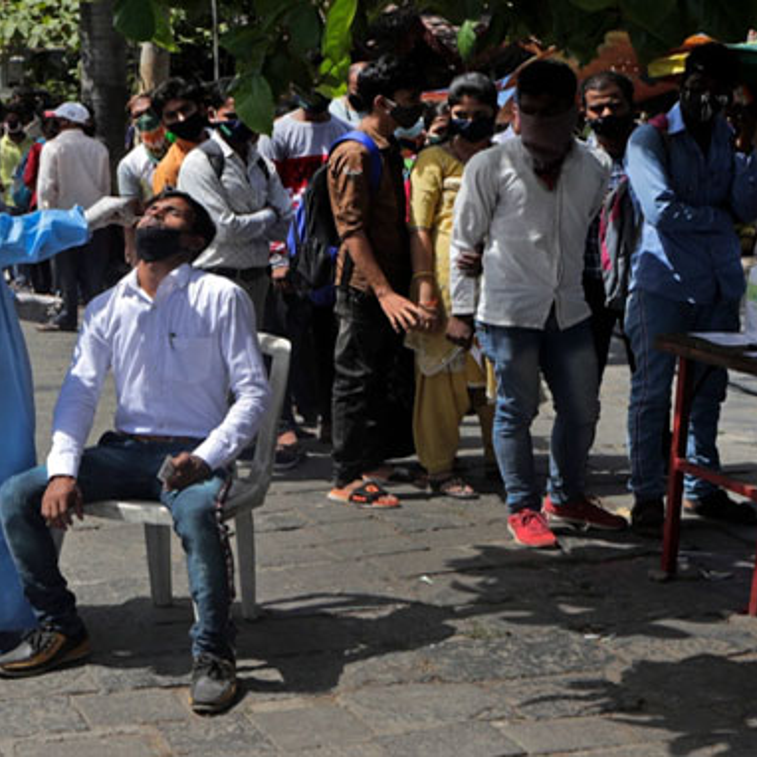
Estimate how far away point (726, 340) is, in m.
5.324
